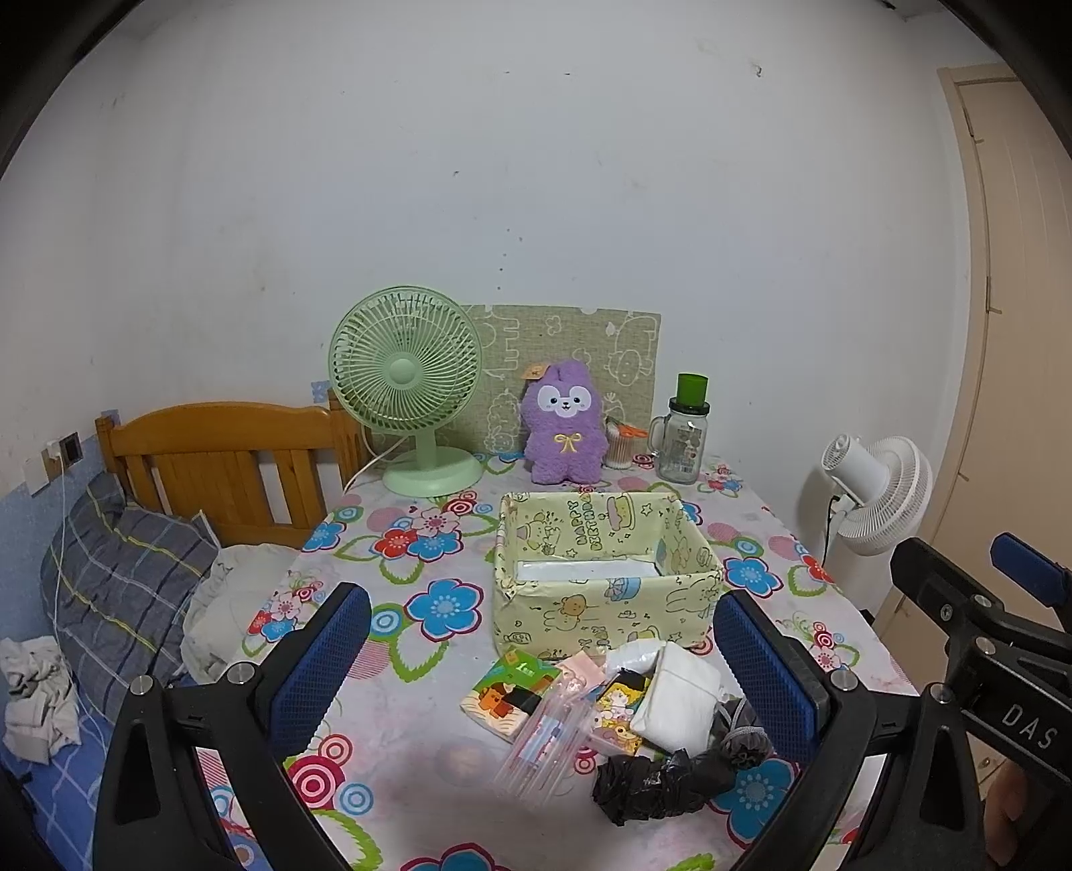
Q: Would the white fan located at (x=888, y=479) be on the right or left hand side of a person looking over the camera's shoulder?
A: Right
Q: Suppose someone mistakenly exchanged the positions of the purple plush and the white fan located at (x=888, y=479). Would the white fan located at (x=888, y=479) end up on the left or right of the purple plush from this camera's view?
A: Left
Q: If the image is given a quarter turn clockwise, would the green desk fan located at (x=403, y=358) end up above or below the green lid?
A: Above
